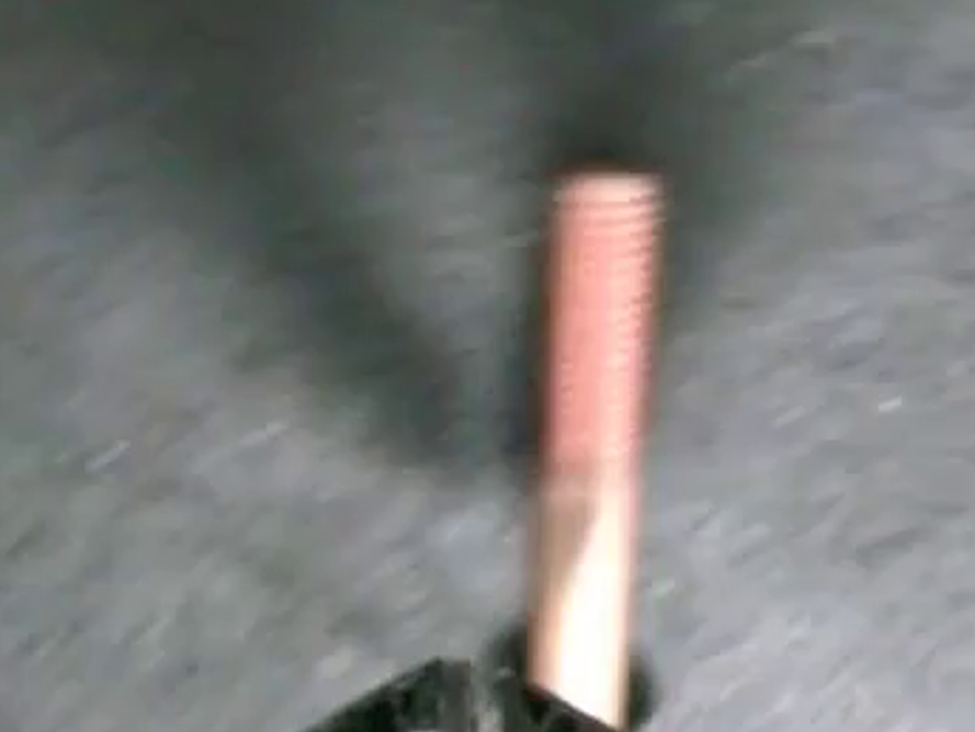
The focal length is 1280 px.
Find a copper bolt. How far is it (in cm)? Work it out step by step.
Position in the image: (593, 407)
Opposite edges: (540, 445), (639, 451)
Apparent size = √((639 − 540)² + (451 − 445)²) = 99 px
Physical size ≈ 1.1 cm
Distance = focal length × physical size ÷ apparent size = 1280 × 1.1 ÷ 99 = 14.2 cm
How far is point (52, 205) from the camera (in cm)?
12.9
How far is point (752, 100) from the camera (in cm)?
12.5
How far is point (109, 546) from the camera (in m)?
0.15
